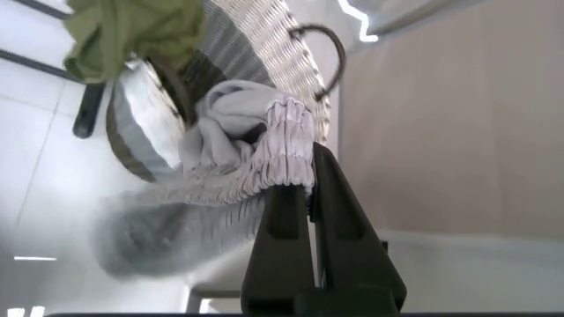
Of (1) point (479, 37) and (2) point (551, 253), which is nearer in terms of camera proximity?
(2) point (551, 253)

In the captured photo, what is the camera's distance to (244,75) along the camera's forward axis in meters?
0.696

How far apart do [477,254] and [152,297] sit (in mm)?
935

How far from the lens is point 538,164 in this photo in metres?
0.732

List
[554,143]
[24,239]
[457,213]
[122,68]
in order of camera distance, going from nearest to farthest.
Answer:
[122,68] < [24,239] < [554,143] < [457,213]

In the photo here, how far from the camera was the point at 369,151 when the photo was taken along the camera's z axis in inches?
43.46

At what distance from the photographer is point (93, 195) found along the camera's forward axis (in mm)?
687

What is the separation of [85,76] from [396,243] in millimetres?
1049

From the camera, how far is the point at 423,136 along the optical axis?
969 millimetres

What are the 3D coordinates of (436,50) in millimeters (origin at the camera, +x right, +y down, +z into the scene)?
(569, -389, 1003)

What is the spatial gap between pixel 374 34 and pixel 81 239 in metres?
1.398

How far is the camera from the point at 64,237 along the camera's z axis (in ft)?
2.120

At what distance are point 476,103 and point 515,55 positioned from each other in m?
0.166

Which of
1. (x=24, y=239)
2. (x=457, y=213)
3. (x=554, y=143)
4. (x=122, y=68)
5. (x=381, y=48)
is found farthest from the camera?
(x=381, y=48)

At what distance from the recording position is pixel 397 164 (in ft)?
3.328

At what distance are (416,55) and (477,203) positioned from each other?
0.576 m

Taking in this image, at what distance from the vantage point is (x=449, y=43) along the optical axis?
3.192 ft

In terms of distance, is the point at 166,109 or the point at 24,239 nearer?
the point at 166,109

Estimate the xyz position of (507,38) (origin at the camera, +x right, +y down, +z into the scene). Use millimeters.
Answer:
(704, -370, 851)

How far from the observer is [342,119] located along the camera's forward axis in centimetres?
122.8

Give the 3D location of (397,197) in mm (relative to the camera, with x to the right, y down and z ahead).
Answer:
(420, 139, 990)

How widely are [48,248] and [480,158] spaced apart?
45.80 inches

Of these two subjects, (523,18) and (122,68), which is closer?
(122,68)
